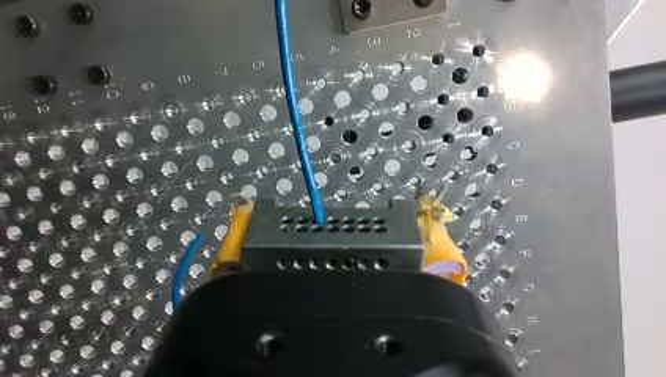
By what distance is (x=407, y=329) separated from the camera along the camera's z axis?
0.074 m

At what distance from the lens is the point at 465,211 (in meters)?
0.257

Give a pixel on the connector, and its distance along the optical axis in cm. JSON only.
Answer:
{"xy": [330, 239], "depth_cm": 11.0}

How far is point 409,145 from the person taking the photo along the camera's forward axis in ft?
0.835

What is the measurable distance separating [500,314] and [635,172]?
0.120m

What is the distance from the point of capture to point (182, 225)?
268mm

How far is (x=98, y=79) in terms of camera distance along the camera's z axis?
0.249 metres

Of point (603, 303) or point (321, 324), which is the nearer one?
point (321, 324)

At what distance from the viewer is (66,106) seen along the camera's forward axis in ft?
0.838

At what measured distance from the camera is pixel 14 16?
0.807ft

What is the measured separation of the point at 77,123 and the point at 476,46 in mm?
216

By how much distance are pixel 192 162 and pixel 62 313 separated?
12.7 centimetres

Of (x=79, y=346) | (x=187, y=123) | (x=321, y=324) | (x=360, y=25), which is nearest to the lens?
(x=321, y=324)

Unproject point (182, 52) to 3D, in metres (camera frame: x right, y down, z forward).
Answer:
(-0.077, -0.074, 0.246)

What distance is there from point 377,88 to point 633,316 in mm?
225

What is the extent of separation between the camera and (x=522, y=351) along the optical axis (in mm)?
274

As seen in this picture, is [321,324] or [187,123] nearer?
[321,324]

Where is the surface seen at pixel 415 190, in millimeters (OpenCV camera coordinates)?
(46, -2, 256)
